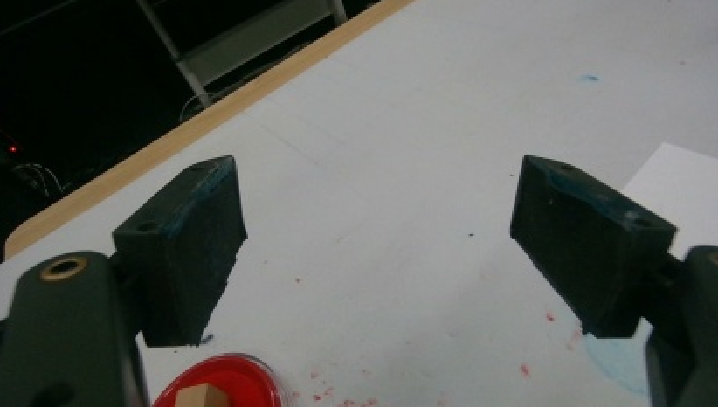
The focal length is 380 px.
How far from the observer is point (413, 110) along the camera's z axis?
329 mm

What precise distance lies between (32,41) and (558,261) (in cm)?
183.9

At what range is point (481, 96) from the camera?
0.317 meters

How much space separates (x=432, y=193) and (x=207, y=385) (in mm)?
174

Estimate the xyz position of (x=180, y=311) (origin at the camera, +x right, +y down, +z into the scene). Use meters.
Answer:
(-0.035, 0.021, 0.074)

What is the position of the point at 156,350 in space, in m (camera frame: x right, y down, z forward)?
(-0.126, 0.091, 0.234)

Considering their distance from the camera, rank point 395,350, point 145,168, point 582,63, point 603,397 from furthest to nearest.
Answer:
1. point 145,168
2. point 582,63
3. point 395,350
4. point 603,397

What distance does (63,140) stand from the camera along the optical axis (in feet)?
5.045

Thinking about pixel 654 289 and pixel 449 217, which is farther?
pixel 449 217

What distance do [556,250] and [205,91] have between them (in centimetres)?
175.2

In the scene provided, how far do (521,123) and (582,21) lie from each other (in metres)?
0.155

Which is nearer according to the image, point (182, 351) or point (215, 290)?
point (215, 290)

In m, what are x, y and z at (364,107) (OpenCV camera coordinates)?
(0.005, -0.090, 0.354)

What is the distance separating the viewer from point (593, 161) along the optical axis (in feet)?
0.790

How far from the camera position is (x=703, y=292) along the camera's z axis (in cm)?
6.1

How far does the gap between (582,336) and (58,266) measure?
199 millimetres

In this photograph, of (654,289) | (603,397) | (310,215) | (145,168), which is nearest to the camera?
(654,289)

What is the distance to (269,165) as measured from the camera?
33.4 centimetres

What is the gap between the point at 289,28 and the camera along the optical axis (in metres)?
1.730

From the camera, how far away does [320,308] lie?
0.734ft

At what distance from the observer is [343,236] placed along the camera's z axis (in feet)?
0.841

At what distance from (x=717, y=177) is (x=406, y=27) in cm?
33.5

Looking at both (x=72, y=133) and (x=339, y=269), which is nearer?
(x=339, y=269)
